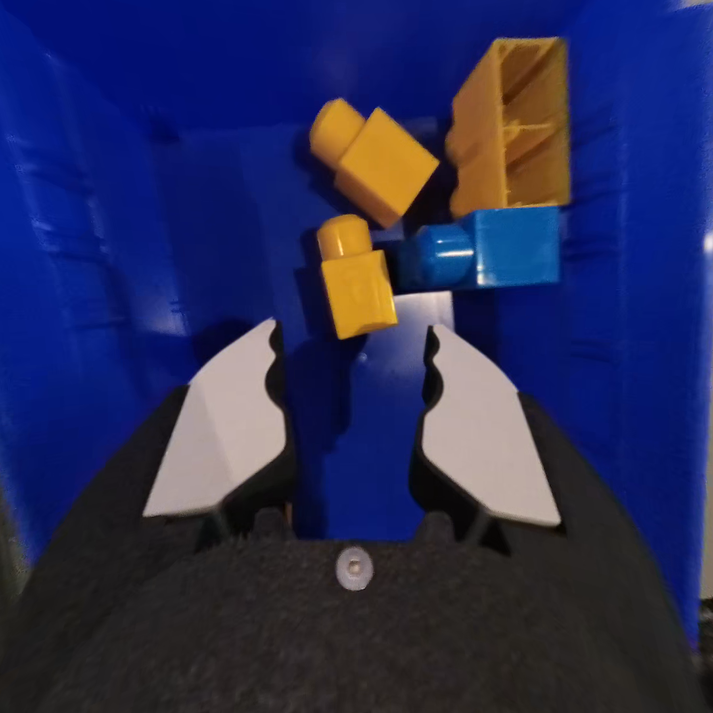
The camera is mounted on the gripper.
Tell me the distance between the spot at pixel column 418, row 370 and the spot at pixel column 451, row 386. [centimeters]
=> 11.2cm
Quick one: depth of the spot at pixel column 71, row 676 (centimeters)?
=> 4.0cm
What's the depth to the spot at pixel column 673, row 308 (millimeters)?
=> 115mm
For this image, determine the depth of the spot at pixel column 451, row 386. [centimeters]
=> 9.2cm
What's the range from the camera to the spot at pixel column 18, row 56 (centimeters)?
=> 9.2cm
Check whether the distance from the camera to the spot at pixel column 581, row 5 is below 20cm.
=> yep
